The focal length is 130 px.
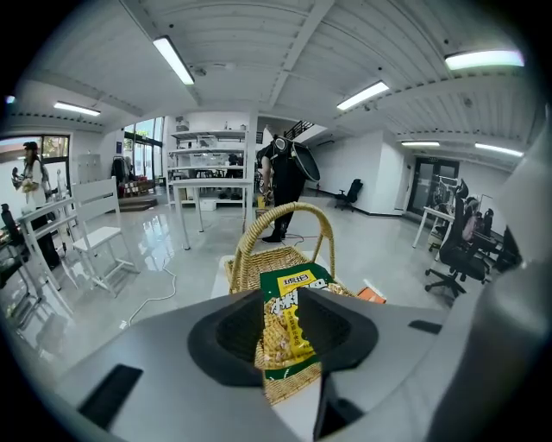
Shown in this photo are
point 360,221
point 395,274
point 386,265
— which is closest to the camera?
point 395,274

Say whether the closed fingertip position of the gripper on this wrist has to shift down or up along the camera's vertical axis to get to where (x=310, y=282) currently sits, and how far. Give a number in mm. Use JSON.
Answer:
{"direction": "down", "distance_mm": 34}

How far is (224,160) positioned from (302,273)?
3282 mm

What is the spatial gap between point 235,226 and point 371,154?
4.338 m

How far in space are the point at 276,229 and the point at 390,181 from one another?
4.304 meters

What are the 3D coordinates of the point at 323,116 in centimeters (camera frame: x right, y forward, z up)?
(133.4, 307.6, 317.4)

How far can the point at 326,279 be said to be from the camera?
186 mm

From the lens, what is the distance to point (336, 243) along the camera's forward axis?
1.828m

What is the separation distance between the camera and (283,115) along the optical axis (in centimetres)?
291.6

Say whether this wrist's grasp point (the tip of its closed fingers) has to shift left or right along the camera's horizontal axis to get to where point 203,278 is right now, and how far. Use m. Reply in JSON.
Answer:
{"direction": "left", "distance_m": 0.639}

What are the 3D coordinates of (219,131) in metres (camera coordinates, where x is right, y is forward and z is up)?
(-1.322, 2.388, 2.069)

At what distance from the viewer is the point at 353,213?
3.739m

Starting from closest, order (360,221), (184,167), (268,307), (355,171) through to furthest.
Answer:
1. (268,307)
2. (184,167)
3. (360,221)
4. (355,171)

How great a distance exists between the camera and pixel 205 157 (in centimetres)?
256.4

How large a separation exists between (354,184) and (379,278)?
11.916 ft

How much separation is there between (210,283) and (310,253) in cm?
81.4

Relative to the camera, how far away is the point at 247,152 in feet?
9.391

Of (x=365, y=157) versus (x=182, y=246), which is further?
(x=365, y=157)

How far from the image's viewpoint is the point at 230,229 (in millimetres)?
1942

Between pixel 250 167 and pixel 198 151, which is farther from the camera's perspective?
pixel 250 167

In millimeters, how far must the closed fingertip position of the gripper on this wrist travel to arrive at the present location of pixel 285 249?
181

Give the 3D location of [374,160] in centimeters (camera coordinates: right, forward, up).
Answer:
(290.4, 316.2, 194.0)

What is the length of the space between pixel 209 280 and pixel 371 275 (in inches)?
61.22

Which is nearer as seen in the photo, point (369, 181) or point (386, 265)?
point (386, 265)

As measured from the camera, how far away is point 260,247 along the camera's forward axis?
59.82 inches

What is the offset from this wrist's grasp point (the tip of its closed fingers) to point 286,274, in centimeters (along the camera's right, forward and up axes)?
(0.5, 9.2, -2.9)

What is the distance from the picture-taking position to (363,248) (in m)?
1.703
